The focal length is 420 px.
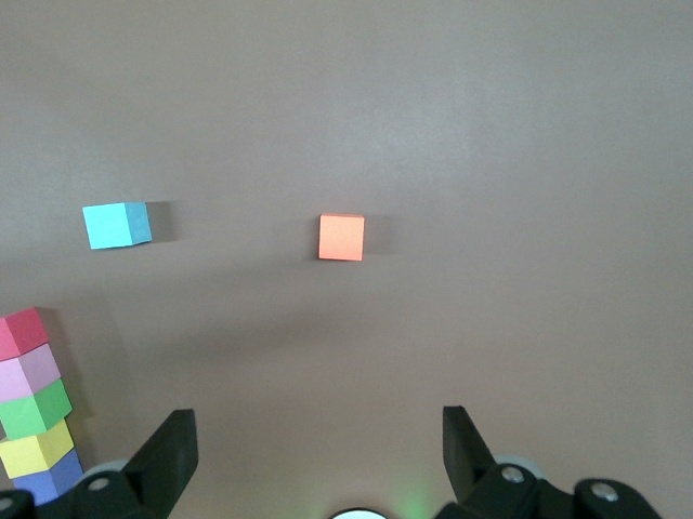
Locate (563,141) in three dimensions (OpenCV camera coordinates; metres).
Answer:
(0.312, -0.175, 0.606)

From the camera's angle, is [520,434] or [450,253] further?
[520,434]

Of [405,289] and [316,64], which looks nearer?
[316,64]

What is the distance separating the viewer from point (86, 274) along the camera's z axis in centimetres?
63.9

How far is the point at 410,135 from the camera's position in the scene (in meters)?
0.605

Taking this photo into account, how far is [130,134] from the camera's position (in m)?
0.603

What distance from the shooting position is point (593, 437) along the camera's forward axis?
689mm

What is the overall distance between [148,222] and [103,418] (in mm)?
340

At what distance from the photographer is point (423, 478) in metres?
0.703

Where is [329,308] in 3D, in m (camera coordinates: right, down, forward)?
(-0.030, 0.074, 0.650)

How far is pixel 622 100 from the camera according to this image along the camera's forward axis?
23.45 inches

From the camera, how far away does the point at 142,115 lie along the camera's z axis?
599 millimetres

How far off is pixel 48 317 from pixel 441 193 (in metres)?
0.638

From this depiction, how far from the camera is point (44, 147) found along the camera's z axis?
60.6 centimetres

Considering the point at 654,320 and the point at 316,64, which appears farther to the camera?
the point at 654,320

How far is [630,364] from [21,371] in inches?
36.60

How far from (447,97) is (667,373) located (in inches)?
22.16
